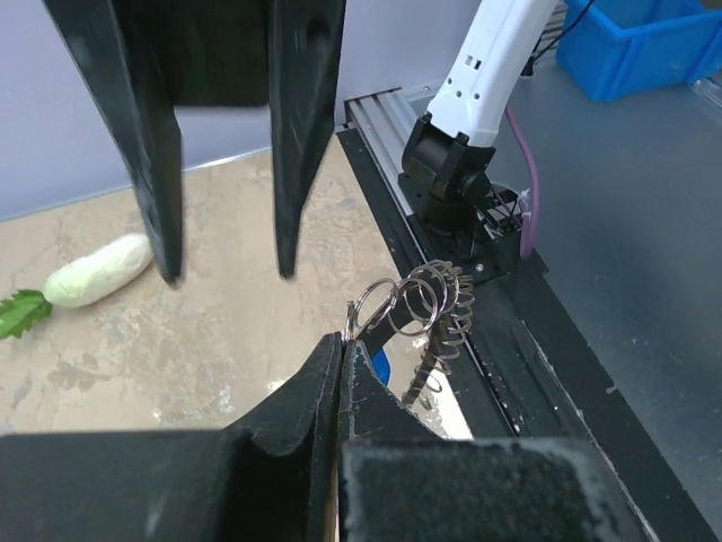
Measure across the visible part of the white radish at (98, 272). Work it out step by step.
Real span ≈ 5.0 cm
Edges: (90, 255), (109, 294)
Span in the image = √((109 − 90)² + (294 − 255)²) = 43 px
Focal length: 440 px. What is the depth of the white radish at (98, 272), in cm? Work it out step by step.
Distance = focal length × real span / span in the image = 440 × 5.0 / 43 = 51.2 cm
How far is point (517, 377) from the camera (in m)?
0.449
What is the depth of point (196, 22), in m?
0.146
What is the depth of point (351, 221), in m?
0.587
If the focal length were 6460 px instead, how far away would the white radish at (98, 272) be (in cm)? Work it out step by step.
Distance = focal length × real span / span in the image = 6460 × 5.0 / 43 = 751.2 cm
